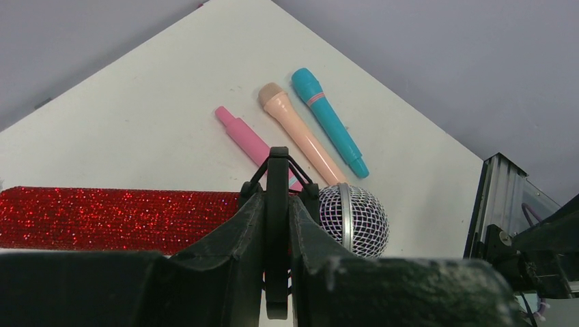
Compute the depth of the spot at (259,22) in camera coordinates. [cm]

62.7cm

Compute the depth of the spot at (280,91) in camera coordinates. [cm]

50.5cm

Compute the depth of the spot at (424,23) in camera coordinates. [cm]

59.7cm

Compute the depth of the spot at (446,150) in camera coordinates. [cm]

66.4cm

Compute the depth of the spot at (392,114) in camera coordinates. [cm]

65.1cm

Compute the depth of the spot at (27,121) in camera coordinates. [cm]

39.3cm

